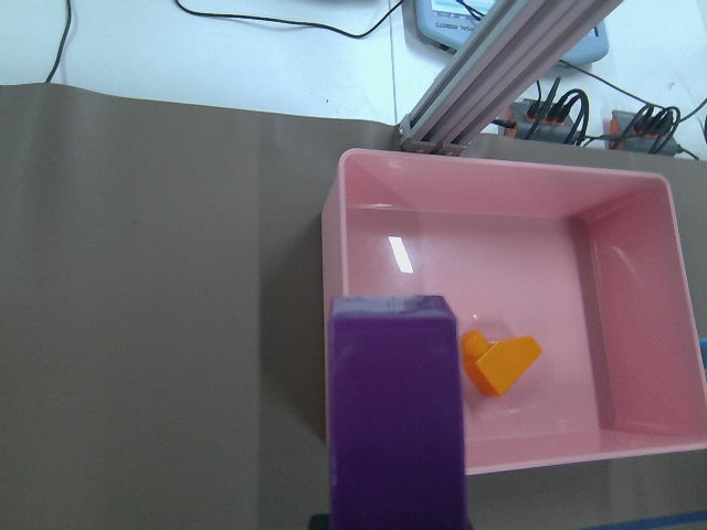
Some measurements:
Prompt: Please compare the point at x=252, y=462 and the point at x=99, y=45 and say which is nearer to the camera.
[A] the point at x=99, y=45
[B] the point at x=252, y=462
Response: B

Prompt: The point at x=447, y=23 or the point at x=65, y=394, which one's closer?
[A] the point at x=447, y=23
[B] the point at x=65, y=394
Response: B

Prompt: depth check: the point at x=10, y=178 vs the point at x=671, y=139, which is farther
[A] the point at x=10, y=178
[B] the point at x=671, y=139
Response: B

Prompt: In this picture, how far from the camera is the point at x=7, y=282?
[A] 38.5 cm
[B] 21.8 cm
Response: A

